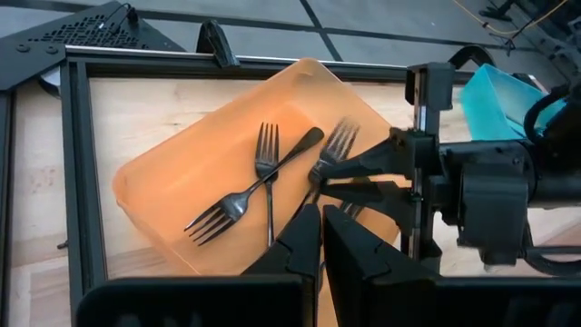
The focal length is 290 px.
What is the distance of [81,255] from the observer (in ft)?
0.687

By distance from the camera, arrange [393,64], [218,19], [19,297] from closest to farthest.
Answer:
[19,297] < [218,19] < [393,64]

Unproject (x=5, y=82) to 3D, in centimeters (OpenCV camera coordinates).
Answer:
(-24.0, -7.0, 24.3)

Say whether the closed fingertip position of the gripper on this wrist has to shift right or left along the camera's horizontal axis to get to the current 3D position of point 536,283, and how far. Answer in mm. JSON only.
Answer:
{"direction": "right", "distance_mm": 19}

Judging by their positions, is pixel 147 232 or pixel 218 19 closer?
pixel 147 232

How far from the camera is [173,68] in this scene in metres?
0.329

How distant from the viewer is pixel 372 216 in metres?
0.336

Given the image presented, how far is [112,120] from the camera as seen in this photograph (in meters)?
0.285

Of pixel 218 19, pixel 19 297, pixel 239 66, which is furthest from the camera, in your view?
pixel 218 19

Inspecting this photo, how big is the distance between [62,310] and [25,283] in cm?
3.1

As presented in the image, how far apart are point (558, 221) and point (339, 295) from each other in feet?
1.953

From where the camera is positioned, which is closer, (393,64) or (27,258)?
(27,258)

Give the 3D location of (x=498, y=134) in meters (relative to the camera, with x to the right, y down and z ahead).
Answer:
(0.329, -0.050, 0.466)

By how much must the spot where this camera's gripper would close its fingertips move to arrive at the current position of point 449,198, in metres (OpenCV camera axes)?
(0.108, 0.005, 0.110)

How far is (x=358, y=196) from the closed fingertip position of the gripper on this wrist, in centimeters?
15.1

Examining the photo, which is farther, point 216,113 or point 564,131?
point 216,113

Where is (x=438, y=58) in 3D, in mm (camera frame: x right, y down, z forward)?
(1300, -963, 2607)

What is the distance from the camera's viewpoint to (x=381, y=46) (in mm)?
2325

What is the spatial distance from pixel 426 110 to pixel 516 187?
77 millimetres

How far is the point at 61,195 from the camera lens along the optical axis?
0.235 m

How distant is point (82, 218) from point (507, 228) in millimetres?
297

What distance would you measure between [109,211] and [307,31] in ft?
6.724

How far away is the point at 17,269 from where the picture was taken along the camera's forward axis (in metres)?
0.203

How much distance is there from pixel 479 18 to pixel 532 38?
1.026m

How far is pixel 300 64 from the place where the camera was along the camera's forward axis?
354 millimetres

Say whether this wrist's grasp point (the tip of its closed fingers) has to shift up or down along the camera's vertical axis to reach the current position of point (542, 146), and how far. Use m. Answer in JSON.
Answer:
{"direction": "up", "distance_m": 0.033}

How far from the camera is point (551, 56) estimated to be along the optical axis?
3.865 m
